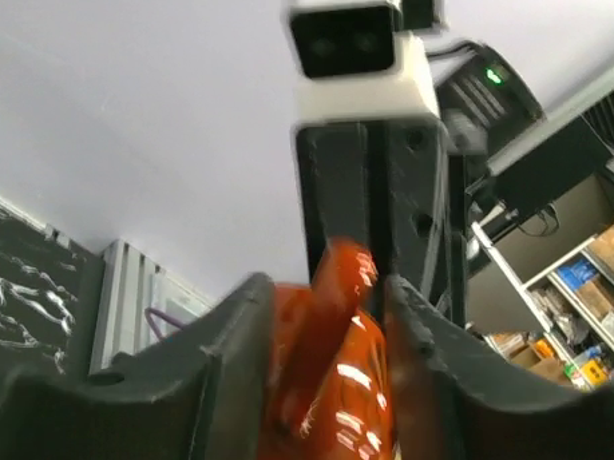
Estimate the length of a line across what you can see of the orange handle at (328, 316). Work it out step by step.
True span ≈ 5.6 cm
Opposite edges: (283, 425), (359, 245)
Span in the image = sqrt((359 - 283)^2 + (425 - 245)^2) = 195 px
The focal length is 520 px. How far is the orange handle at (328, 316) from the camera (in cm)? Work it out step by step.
Distance from the camera = focal length * true span / span in the image = 520 * 5.6 / 195 = 14.9 cm
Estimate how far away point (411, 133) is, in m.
0.21
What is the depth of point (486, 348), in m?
0.09
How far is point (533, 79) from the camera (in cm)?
79.2
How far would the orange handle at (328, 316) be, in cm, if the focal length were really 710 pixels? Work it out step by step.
Distance from the camera = focal length * true span / span in the image = 710 * 5.6 / 195 = 20.4 cm
